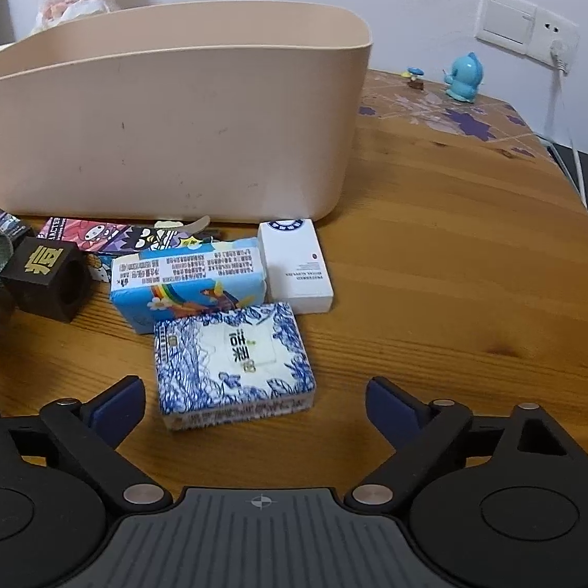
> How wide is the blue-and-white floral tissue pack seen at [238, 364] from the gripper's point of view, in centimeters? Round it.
6 centimeters
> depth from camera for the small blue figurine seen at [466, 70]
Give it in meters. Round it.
0.40 meters
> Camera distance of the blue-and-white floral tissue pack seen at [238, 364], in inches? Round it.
6 inches
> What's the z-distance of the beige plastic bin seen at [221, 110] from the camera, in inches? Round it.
7 inches
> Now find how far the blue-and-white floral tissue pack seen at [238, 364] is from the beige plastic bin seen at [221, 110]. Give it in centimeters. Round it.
12 centimeters
